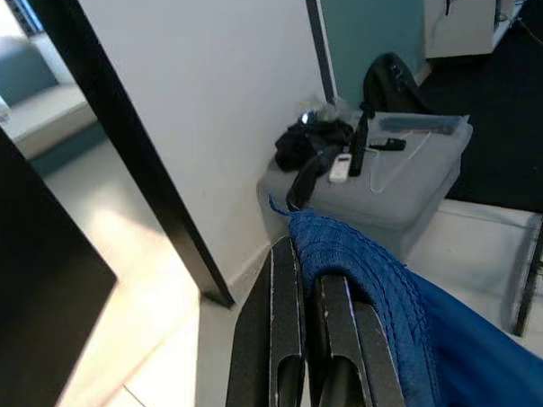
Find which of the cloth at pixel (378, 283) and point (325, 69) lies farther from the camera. Point (325, 69) is the more distant one.
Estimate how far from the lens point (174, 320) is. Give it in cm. Maybe 119cm.
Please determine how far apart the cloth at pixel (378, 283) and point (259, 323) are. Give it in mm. Somewhere around 31mm.
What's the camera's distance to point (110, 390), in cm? The camera is 105cm from point (110, 390).
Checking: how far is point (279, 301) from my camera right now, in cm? Its depth is about 7cm.
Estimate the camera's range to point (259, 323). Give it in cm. 7cm from the camera.
